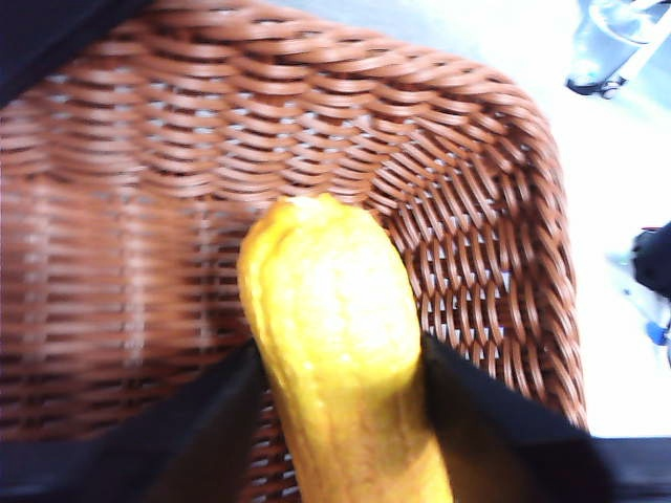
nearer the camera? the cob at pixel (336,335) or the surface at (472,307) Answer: the cob at pixel (336,335)
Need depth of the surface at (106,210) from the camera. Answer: 19.3 centimeters
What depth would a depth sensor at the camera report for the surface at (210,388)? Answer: 11.8 centimeters
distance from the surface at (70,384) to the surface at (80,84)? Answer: 10.2 centimeters
